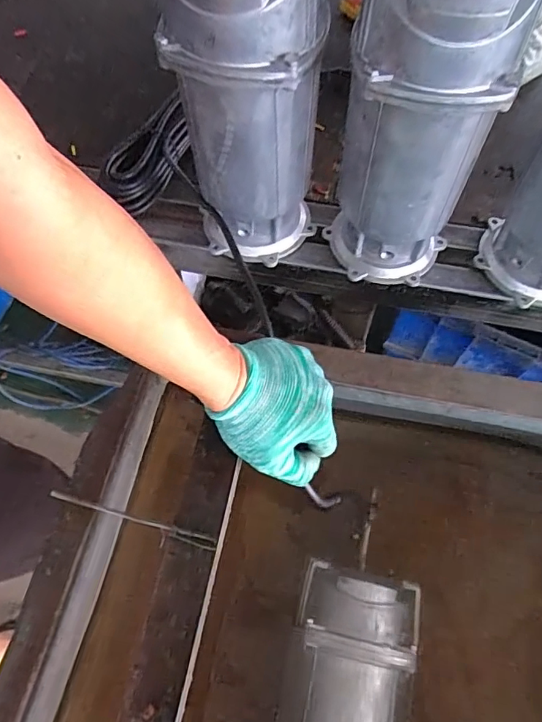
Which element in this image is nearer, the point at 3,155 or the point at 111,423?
the point at 3,155

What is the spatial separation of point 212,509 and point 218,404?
0.12 m

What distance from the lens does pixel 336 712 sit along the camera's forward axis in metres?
0.45

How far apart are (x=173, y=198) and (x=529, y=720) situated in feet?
2.14

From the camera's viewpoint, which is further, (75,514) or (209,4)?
(75,514)

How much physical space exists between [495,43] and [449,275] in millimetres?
278

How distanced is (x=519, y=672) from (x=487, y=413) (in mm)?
233

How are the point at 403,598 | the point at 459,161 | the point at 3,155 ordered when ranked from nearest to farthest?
the point at 3,155 → the point at 459,161 → the point at 403,598

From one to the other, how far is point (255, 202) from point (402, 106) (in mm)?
166

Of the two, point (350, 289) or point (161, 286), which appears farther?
point (350, 289)

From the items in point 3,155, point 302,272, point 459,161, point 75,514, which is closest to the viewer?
point 3,155

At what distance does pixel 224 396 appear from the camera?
1.248 ft

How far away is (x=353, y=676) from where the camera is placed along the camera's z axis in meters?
0.46

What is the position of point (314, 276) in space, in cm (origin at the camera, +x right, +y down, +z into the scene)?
(5.3, -10.2, 58.1)

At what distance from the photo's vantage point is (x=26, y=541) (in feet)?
2.06

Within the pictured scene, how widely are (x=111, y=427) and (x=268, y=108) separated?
32.7 cm

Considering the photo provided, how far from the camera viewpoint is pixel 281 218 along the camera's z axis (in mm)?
527

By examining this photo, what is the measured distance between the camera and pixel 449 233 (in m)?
0.60

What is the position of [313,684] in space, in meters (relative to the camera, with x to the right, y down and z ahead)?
(0.040, 0.298, 0.464)

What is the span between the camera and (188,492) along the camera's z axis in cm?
45.7

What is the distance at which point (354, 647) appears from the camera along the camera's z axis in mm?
472

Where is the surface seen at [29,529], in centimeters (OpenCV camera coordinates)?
(-30.0, 20.8, 63.2)

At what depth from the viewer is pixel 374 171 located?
415 millimetres
